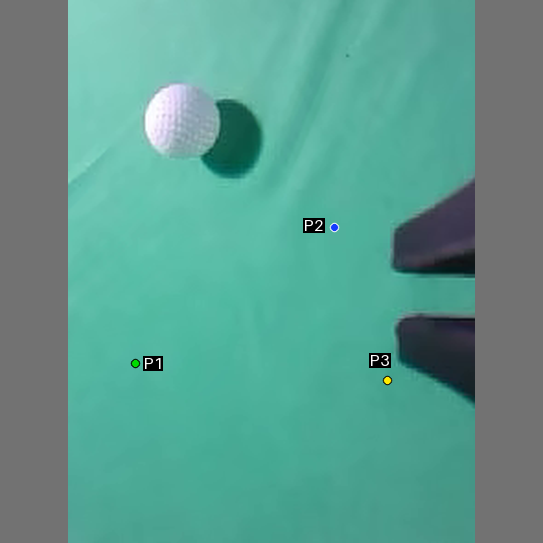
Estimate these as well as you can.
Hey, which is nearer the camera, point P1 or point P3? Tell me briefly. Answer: Point P3 is nearer the lens.
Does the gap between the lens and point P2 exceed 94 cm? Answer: no
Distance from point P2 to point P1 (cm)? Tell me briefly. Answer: It's about 16.4 cm.
